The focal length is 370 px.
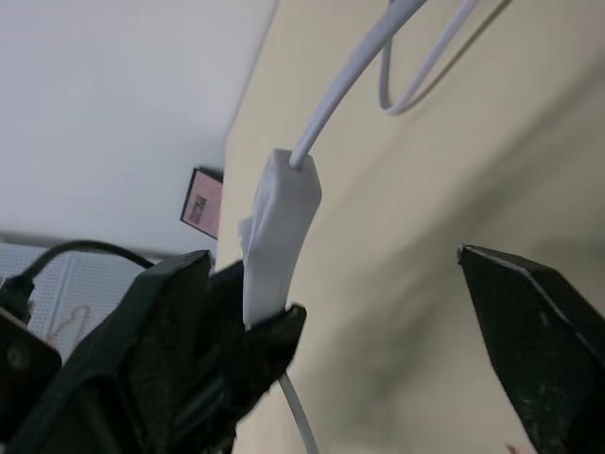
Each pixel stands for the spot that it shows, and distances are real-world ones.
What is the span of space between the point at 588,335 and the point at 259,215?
0.07 meters

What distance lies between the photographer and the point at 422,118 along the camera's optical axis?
0.20 m

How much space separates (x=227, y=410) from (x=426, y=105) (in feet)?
0.55

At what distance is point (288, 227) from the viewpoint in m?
0.10

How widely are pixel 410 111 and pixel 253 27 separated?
17.61 inches

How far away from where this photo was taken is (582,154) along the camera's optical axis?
0.12 metres

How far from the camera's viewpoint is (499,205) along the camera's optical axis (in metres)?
0.14

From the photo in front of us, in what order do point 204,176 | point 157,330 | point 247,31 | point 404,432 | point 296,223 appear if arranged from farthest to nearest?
point 204,176 > point 247,31 > point 404,432 > point 296,223 > point 157,330

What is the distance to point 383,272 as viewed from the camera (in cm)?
20.4

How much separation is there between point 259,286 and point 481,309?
5.9cm

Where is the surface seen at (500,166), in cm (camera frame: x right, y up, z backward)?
(7.9, 2.3, -14.5)

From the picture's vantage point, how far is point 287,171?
0.10 m

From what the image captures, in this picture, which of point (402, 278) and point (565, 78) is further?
point (402, 278)

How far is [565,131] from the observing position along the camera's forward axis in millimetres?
125

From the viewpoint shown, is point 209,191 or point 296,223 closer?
point 296,223

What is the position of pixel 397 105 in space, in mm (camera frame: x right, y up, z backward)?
(59, 71, -219)

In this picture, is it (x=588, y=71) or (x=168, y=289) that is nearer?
(x=168, y=289)

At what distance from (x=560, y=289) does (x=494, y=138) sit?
0.327ft

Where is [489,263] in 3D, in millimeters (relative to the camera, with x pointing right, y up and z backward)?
(45, -9, -86)

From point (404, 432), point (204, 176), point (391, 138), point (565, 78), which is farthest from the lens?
point (204, 176)

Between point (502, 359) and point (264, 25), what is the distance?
0.59 meters

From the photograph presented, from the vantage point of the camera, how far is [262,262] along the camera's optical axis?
105mm

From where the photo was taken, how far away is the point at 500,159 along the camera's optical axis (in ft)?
0.48
